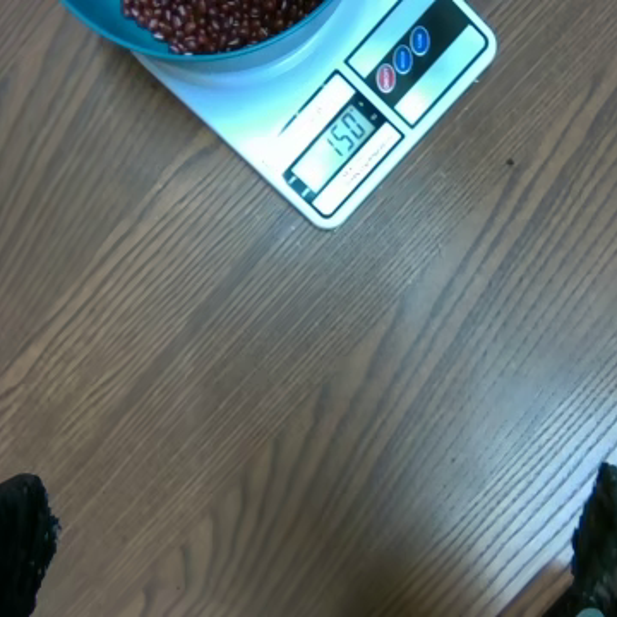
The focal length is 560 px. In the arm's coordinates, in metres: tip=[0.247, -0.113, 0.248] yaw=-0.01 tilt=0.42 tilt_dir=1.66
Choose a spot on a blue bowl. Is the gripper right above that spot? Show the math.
Blue bowl: pixel (119, 33)
Going straight down, the gripper lands at: (341, 349)
Offset right in the picture ≈ -0.108 m
Offset up in the picture ≈ 0.162 m
Picture right, in the arm's axes = (cos(yaw), sin(yaw)) = (cos(-0.01), sin(-0.01)) = (1.000, -0.010)
Picture up, in the arm's axes = (-sin(yaw), cos(yaw)) = (0.010, 1.000)
Move = offset right * picture right + offset up * picture up = -0.108 * (1.000, -0.010) + 0.162 * (0.010, 1.000) = (-0.106, 0.163) m
Target = tip + move = (0.247, -0.113) + (-0.106, 0.163) = (0.141, 0.050) m
Distance to move = sqrt((-0.106)^2 + 0.163^2) = 0.194 m
Lined up (within 0.02 m)? 0.194 >= 0.02, so no
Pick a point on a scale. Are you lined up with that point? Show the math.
Scale: pixel (324, 108)
Going straight down, the gripper lands at: (341, 349)
Offset right in the picture ≈ -0.010 m
Offset up in the picture ≈ 0.144 m
Picture right, in the arm's axes = (cos(yaw), sin(yaw)) = (cos(-0.01), sin(-0.01)) = (1.000, -0.010)
Picture up, in the arm's axes = (-sin(yaw), cos(yaw)) = (0.010, 1.000)
Move = offset right * picture right + offset up * picture up = -0.010 * (1.000, -0.010) + 0.144 * (0.010, 1.000) = (-0.009, 0.144) m
Target = tip + move = (0.247, -0.113) + (-0.009, 0.144) = (0.238, 0.031) m
Distance to move = sqrt((-0.009)^2 + 0.144^2) = 0.144 m
Lined up (within 0.02 m)? 0.144 >= 0.02, so no
